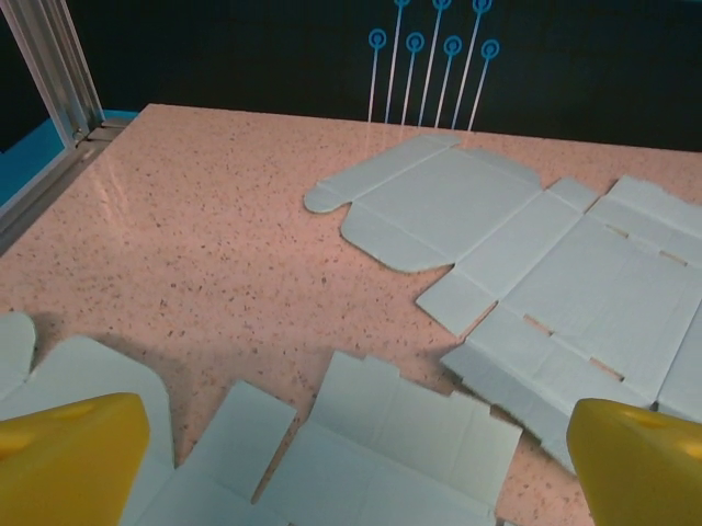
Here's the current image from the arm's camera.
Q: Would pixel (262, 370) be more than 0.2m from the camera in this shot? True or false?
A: true
